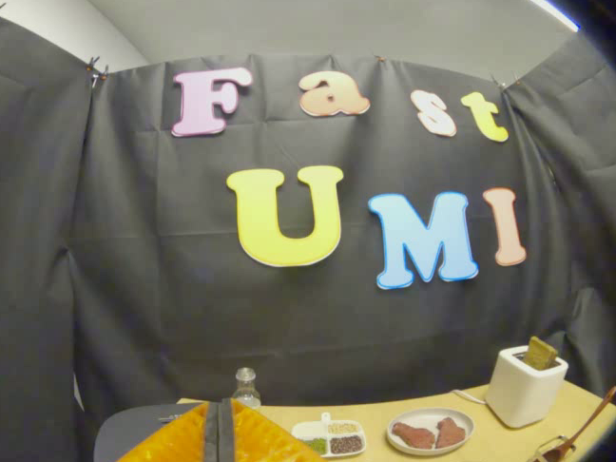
Tell me the distance from the viewpoint to point (316, 200).
A) 35.8 in
B) 63.4 in
A) 35.8 in
In this picture, how far from the camera is point (463, 190)?
A) 70.2 in
B) 39.0 in
C) 126.3 in
D) 21.7 in
B) 39.0 in
Guess how far point (66, 90) is from the lens.
A) 49.6 in
B) 18.9 in
C) 30.7 in
C) 30.7 in
what is distance of point (289, 292) to the camera
A) 8.3 in
B) 4.1 in
C) 16.8 in
D) 33.9 in
D) 33.9 in
Checking: how far is point (412, 196) from my camera right now?
A) 22.7 in
B) 13.5 in
C) 38.1 in
C) 38.1 in
What's the straight distance from point (66, 90) over to point (316, 200)?
A) 42.0 in
B) 85.1 in
C) 59.8 in
A) 42.0 in
Find out if point (372, 172) is farther than 30 in from the camera
A) Yes
B) No
A) Yes
